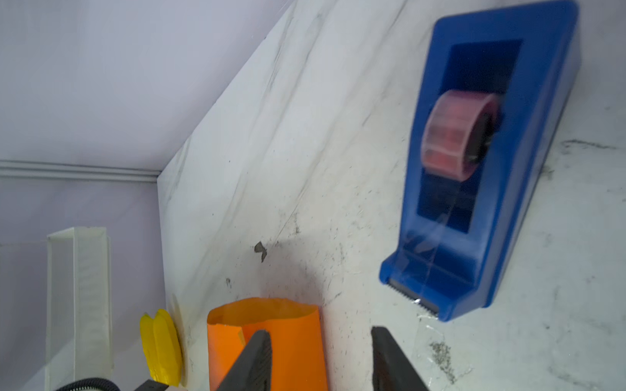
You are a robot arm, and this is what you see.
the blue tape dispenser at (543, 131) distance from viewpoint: 0.12 m
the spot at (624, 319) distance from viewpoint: 0.13 m
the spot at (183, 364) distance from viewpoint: 0.62 m
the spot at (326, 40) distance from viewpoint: 0.28 m
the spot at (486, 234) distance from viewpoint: 0.13 m
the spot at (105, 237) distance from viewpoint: 0.61 m
